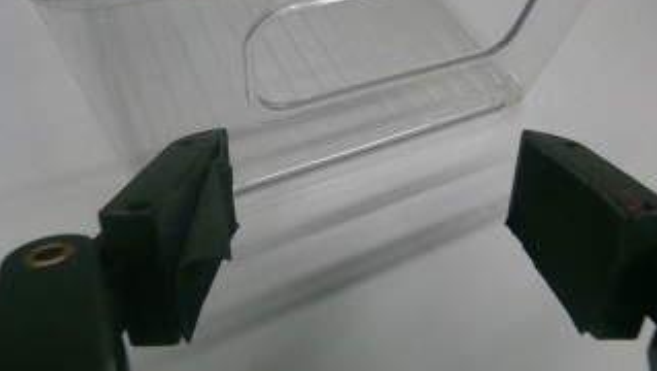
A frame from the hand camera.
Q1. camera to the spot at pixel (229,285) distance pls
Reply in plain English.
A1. Looking through the camera, the spot at pixel (229,285) is about 0.135 m away.

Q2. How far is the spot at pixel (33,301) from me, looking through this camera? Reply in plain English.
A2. In camera coordinates, the spot at pixel (33,301) has a depth of 0.064 m.

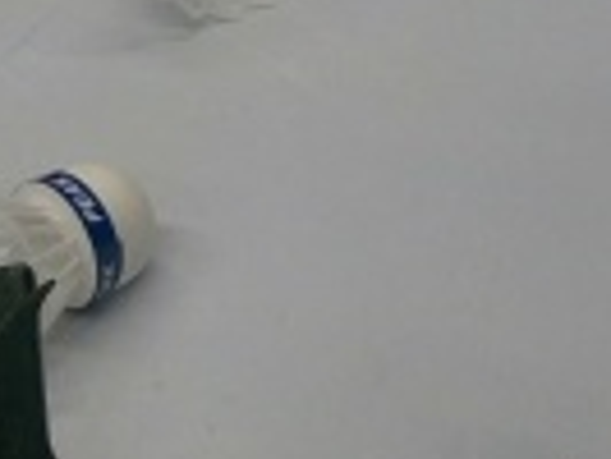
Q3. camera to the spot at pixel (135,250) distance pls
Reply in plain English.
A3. Looking through the camera, the spot at pixel (135,250) is about 0.191 m away.

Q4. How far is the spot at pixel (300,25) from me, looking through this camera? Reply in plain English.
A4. In camera coordinates, the spot at pixel (300,25) has a depth of 0.274 m.

